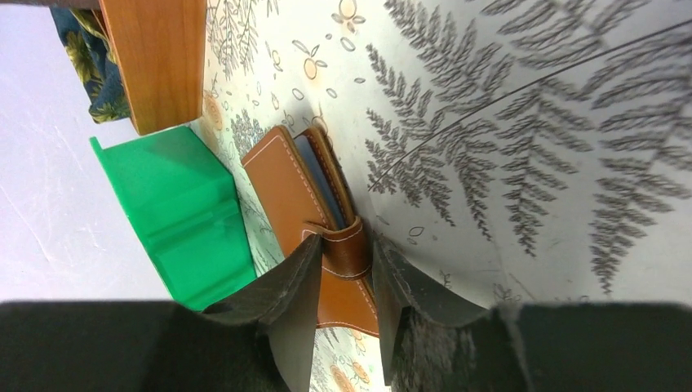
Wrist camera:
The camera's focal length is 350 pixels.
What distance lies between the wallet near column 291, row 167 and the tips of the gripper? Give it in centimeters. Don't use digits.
Four centimetres
